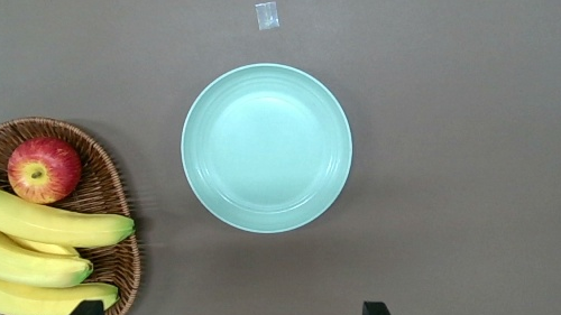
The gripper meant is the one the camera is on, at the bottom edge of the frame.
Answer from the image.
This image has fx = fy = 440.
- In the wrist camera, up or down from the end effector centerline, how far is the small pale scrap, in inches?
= up 7.1
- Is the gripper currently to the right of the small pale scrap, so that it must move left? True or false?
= false
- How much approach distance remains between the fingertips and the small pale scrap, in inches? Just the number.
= 14.1
